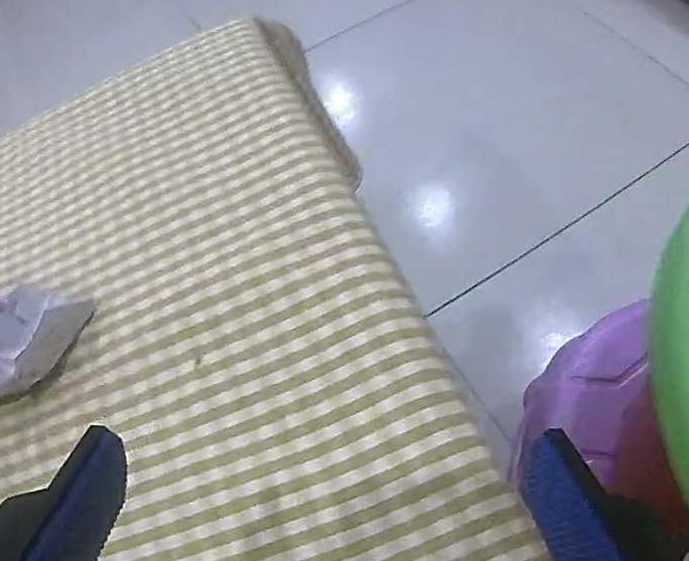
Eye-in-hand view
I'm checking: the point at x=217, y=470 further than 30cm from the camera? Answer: No
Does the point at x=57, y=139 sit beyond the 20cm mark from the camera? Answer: Yes
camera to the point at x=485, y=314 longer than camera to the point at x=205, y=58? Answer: Yes
